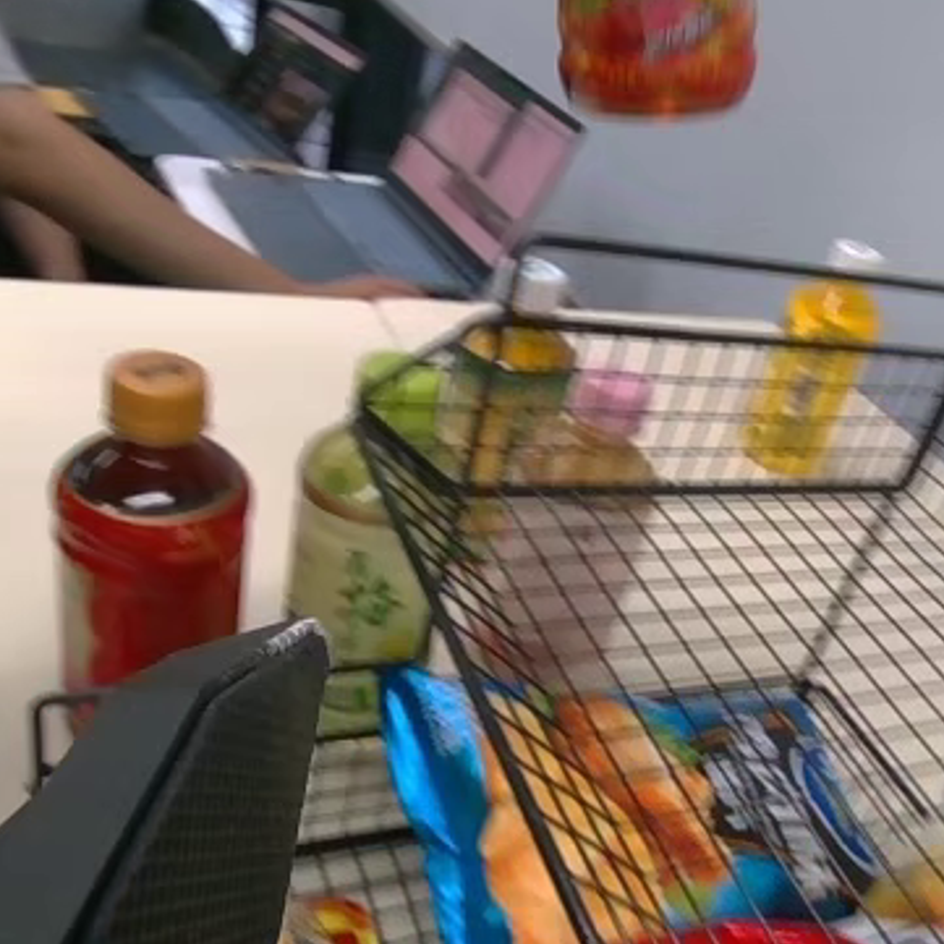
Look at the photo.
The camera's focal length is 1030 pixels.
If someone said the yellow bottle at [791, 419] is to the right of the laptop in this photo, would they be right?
yes
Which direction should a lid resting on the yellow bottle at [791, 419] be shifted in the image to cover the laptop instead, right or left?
left
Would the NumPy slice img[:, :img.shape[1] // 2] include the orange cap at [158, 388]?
yes
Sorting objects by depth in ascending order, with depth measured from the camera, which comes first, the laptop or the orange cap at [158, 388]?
the orange cap
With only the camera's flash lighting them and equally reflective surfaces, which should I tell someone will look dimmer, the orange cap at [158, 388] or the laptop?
the laptop
